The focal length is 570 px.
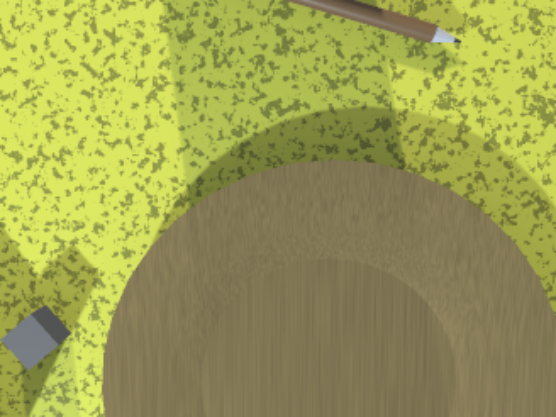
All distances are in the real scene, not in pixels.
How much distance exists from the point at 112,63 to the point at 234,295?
121 mm

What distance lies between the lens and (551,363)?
265 millimetres

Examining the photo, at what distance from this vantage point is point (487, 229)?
26.0cm

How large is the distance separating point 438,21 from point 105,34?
150 mm

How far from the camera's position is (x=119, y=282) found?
0.270 metres

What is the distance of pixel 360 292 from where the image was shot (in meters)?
0.270

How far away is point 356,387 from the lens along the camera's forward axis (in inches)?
10.75

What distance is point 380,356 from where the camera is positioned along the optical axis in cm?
27.3

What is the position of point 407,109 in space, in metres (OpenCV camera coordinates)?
(0.059, -0.045, 0.270)

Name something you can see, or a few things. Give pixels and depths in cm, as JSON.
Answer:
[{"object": "plate", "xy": [326, 365], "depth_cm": 27.2}, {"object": "cube", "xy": [36, 336], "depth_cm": 25.1}]

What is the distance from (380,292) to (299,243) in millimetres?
45

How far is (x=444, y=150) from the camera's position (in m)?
0.272

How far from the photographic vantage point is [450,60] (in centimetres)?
26.9

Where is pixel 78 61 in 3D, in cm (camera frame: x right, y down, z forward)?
(-9.2, -6.7, 26.3)

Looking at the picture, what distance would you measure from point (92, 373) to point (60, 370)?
0.052 feet
